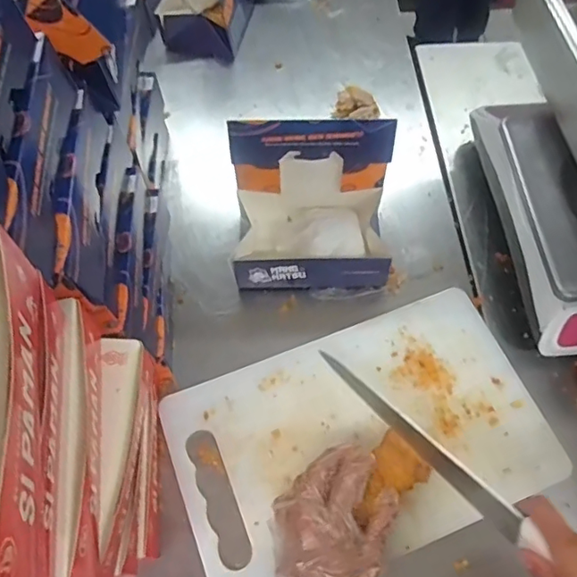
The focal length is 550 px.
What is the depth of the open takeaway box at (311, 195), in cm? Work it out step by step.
Edges: (311, 119), (311, 290)
True size ≈ 19.0 cm
Size in the image = 290 - 119 = 171 px
Depth = focal length · true size / size in the image = 550 · 19.0 / 171 = 61.1 cm
